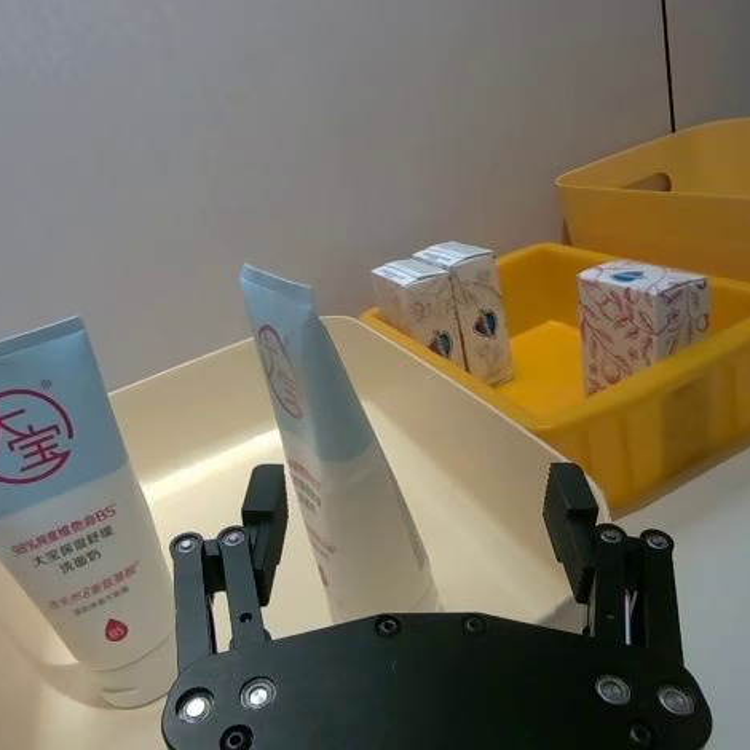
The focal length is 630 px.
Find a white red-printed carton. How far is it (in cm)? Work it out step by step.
Location: (643, 311)
Edges: (581, 328), (707, 321)
Apparent size = sqrt((707 - 581)^2 + (328 - 321)^2) = 126 px
Actual size: about 6.5 cm
Depth = focal length * actual size / apparent size = 630 * 6.5 / 126 = 32.5 cm
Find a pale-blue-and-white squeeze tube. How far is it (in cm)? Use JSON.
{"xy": [363, 535], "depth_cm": 23.9}
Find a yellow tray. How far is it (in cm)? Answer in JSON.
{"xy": [5, 686], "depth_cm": 27.2}
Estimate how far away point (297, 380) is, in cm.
21.9
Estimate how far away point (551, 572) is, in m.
0.292
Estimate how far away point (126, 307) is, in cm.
43.8
